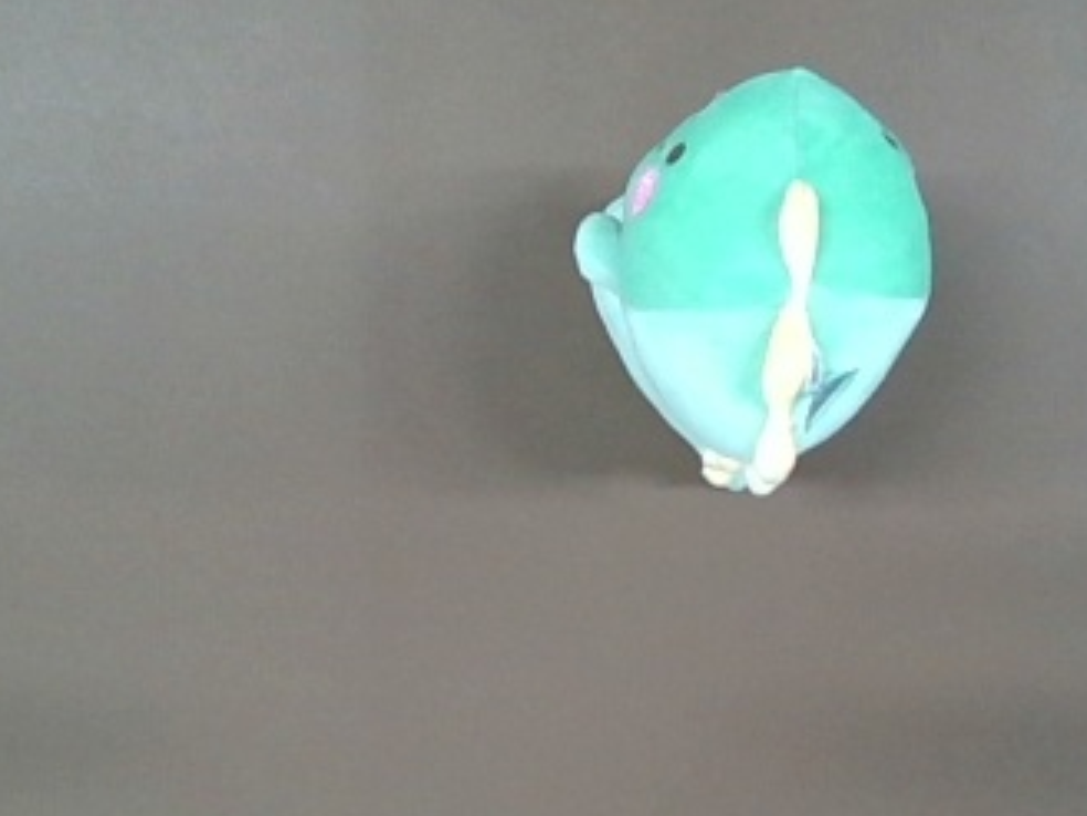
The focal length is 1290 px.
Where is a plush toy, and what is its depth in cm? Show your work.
Position in the image: (760, 263)
Opposite edges: (655, 146), (874, 391)
Apparent size = √((874 - 655)² + (391 - 146)²) = 329 px
Actual size ≈ 10.7 cm
Distance from the camera = focal length × actual size / apparent size = 1290 × 10.7 / 329 = 42.0 cm
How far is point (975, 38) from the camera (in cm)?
54.8
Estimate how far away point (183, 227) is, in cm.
56.7
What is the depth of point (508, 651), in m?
0.604
